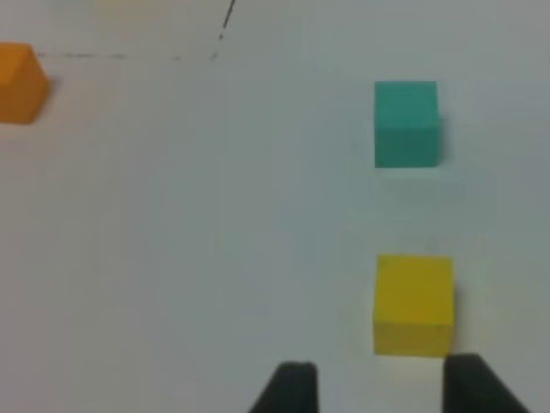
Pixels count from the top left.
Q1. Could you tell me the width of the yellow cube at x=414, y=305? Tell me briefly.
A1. roughly 1.5 inches

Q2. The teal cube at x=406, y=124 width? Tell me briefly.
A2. My estimate is 1.5 inches.

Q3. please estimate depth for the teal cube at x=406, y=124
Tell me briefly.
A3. Roughly 16.2 inches.

